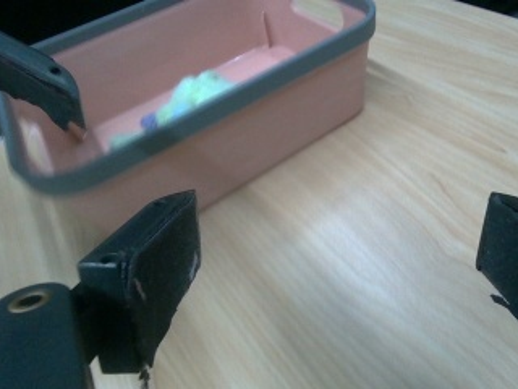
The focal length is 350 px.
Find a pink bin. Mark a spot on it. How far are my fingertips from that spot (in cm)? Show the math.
Where the fingertips would meet: at (331, 214), depth ≈ 11.2 cm
Pink bin: at (285, 46), depth ≈ 39.8 cm
Ahead = object depth − fingertip depth = 39.8 − 11.2 = 28.6 cm
Right of the fingertips ≈ -2.9 cm
Down from the fingertips ≈ -17.4 cm
Distance = √(ahead² + right² + down²) = √(28.6² + (-2.9)² + (-17.4)²) = 33.6 cm
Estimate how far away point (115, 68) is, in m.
0.336
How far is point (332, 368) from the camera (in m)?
0.192
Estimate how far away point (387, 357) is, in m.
0.192
